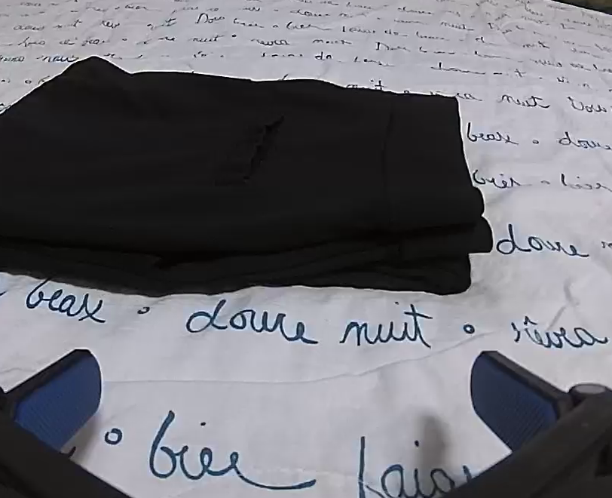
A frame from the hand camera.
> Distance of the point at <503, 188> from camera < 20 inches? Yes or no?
Yes
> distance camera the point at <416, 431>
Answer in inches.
7.0
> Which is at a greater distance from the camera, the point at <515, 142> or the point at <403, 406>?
point at <515, 142>
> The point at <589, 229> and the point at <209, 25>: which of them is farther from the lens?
point at <209, 25>
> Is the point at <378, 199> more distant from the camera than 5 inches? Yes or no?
Yes
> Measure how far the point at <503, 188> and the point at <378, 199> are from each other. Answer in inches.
4.0
